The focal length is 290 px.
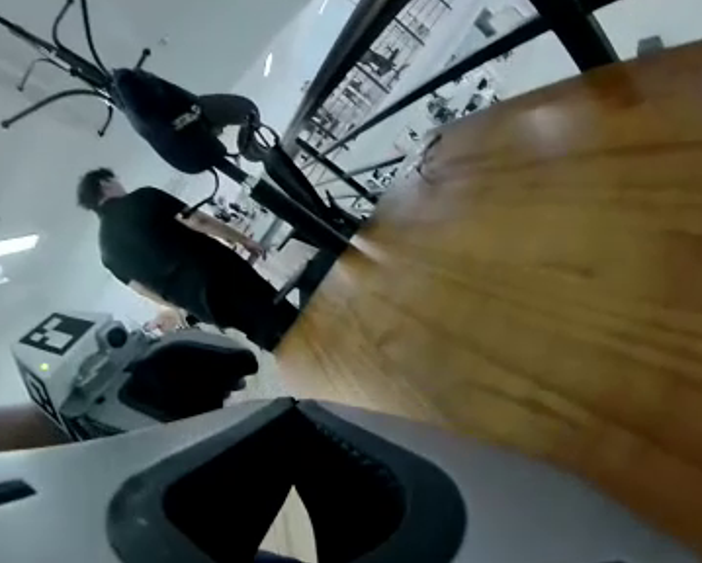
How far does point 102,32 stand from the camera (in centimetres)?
185.8

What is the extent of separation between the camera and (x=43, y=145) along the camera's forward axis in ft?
6.877

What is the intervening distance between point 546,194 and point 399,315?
0.208m

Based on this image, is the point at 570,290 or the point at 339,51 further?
the point at 339,51

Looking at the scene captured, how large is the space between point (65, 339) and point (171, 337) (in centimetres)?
9.0

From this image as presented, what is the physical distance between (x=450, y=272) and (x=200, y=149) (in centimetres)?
47.5

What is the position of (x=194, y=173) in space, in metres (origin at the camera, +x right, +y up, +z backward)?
(-0.296, 0.209, -0.492)

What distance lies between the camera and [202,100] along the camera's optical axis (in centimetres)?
47.0

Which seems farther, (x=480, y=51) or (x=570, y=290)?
(x=480, y=51)

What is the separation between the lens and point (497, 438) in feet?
0.644

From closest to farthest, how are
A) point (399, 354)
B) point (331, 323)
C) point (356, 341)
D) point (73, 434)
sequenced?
point (73, 434) < point (399, 354) < point (356, 341) < point (331, 323)

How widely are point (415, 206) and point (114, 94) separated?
627 millimetres

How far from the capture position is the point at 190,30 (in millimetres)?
2612

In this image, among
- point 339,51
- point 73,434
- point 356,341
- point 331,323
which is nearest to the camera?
point 73,434

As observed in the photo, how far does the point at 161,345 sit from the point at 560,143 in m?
0.450

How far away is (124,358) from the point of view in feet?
0.640

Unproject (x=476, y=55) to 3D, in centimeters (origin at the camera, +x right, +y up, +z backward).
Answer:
(25.2, 41.2, -46.0)

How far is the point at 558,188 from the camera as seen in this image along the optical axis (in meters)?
0.263

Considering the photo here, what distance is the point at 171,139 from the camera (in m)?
0.429

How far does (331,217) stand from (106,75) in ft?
3.227

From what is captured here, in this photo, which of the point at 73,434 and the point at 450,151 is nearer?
the point at 73,434

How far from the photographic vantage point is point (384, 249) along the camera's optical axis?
49.2 cm

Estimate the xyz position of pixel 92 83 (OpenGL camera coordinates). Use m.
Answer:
(-0.522, 0.415, -0.389)
